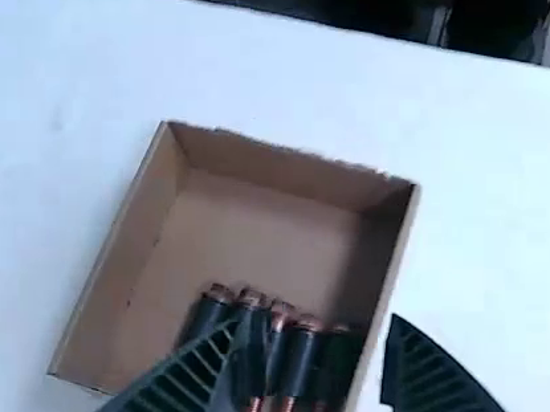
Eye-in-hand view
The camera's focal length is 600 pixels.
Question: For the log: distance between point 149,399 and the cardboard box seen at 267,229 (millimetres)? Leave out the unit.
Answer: 259

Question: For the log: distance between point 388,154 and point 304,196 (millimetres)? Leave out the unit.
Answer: 59

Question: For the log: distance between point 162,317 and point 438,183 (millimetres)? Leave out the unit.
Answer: 182

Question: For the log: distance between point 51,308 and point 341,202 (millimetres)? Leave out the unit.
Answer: 185

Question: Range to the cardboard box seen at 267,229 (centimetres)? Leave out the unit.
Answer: 36.2

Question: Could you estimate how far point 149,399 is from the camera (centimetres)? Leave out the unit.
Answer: 10.4

